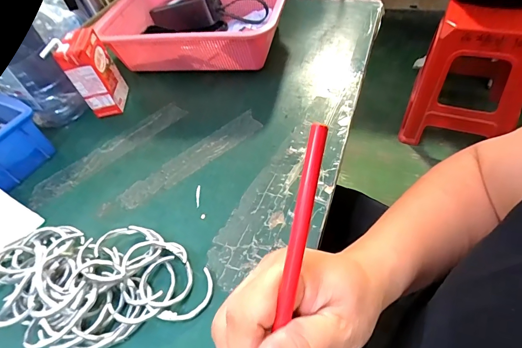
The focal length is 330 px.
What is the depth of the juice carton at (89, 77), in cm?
48.1
